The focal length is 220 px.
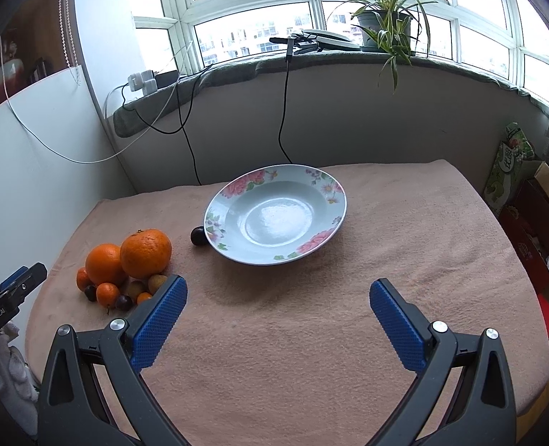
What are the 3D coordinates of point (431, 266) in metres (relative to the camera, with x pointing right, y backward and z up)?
(0.173, -0.195, -0.050)

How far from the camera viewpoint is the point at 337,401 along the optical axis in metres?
0.128

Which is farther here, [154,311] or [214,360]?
[214,360]

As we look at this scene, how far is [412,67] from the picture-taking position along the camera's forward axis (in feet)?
1.060

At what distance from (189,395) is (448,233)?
0.341m

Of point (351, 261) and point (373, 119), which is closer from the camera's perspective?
point (351, 261)

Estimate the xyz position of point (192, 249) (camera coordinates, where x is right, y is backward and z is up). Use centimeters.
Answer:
(-11.1, -28.4, -3.6)

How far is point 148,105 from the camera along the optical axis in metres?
0.418

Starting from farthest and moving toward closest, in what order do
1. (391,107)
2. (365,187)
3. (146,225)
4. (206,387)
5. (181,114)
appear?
(181,114) → (391,107) → (146,225) → (365,187) → (206,387)

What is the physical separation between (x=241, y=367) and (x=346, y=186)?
0.279m

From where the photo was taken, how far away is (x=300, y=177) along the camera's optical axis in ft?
1.044

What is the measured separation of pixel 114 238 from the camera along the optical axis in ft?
1.102

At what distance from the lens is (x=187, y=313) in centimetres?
21.4

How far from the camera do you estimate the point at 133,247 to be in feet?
0.720

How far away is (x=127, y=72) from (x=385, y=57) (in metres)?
0.763

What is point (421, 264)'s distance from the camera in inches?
7.94

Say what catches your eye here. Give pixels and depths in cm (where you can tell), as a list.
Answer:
- green bag [508, 175]
- potted plant [383, 14]
- flowered white plate [275, 213]: 30.0 cm

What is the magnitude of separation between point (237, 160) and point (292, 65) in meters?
0.253
